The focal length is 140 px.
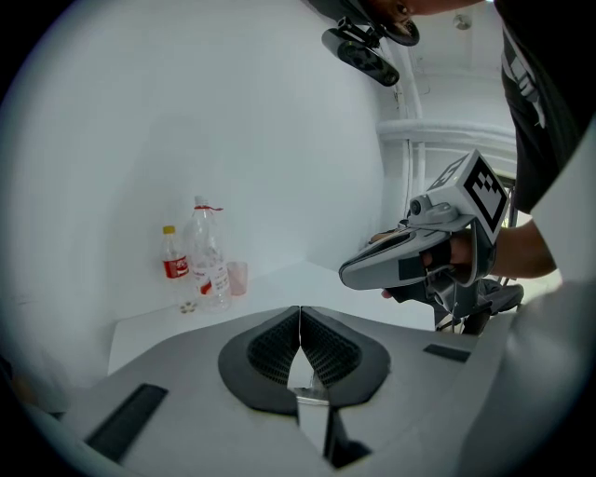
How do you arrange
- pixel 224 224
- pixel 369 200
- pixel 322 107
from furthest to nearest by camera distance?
pixel 369 200, pixel 322 107, pixel 224 224

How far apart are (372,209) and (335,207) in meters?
0.68

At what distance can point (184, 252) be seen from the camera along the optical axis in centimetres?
31.7

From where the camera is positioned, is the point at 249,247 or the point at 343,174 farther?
the point at 343,174

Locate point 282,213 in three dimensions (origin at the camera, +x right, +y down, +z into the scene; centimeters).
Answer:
(-6.8, -9.9, 57.6)

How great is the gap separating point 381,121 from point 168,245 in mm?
1950

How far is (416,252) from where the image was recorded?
0.09 m

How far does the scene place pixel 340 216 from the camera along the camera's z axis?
892 millimetres

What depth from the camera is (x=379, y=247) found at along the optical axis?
0.15 meters

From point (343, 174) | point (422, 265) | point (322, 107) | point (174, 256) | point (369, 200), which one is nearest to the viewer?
point (422, 265)

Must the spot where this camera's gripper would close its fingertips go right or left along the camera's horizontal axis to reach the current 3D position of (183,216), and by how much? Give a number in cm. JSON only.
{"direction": "left", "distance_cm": 32.9}

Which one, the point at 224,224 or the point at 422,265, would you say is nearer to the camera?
the point at 422,265

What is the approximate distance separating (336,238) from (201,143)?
86.2cm

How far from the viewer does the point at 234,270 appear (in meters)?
0.45

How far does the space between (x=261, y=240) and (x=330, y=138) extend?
0.65 meters

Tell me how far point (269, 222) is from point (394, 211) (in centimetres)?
167.6

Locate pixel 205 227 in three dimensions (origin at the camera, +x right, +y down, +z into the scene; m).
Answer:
(-0.237, -0.025, 0.317)

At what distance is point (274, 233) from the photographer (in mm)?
571

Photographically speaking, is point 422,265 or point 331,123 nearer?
point 422,265

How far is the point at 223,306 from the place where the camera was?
36.8cm

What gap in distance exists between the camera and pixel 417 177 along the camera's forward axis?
1.32 meters

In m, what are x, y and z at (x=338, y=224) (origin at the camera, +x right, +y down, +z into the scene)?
(0.259, -0.084, 0.902)

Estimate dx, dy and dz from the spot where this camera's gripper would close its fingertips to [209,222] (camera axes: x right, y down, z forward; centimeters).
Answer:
(-23.7, -9.3, 21.2)

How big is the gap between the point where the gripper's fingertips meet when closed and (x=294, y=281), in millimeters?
467

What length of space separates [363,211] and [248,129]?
1.06 m

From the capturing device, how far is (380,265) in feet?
0.35

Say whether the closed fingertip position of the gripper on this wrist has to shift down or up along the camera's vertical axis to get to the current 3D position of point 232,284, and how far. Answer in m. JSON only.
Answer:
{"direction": "down", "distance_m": 0.107}
